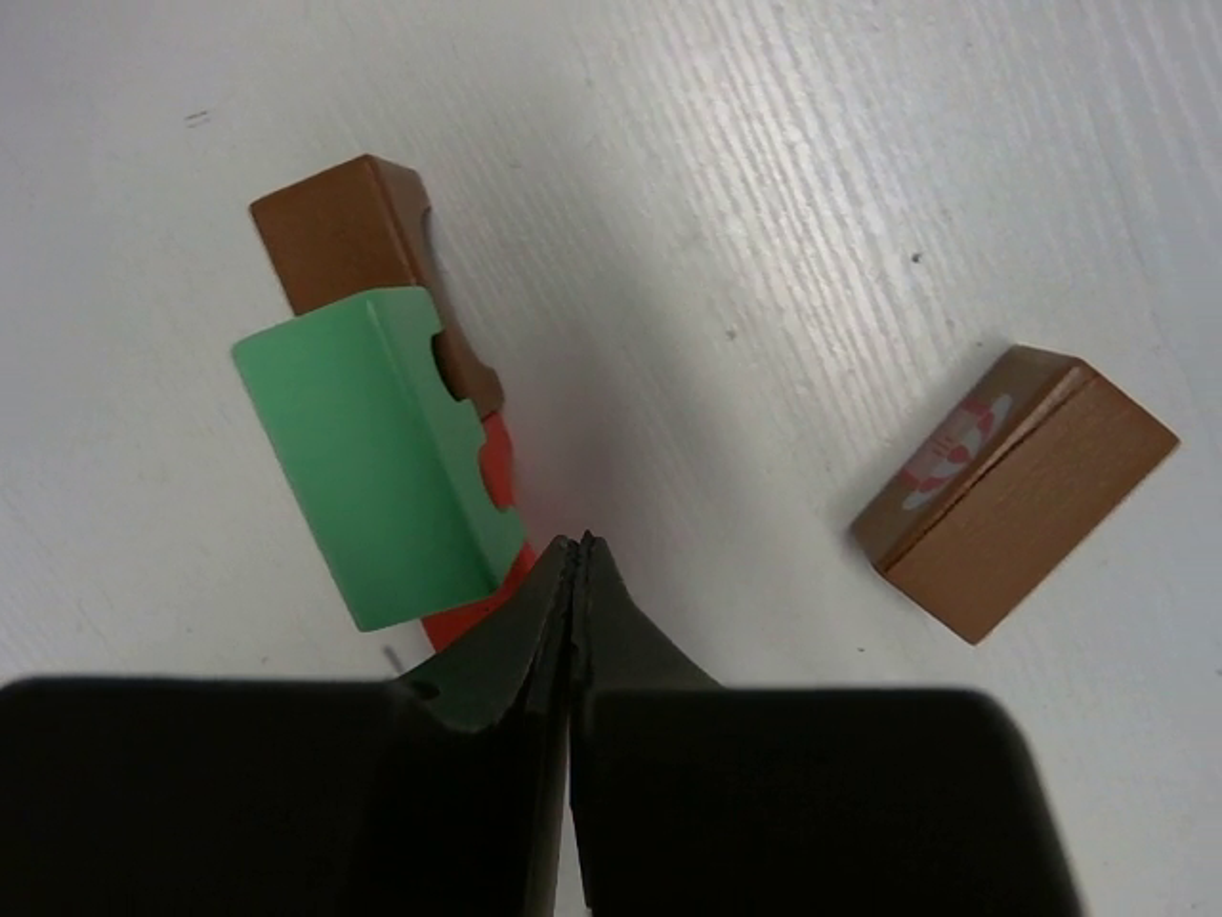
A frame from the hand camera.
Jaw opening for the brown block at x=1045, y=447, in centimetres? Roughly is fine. ~4 cm.
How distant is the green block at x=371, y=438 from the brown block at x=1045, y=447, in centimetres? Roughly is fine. ~13 cm.
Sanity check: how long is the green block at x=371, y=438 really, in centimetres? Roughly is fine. ~6 cm.
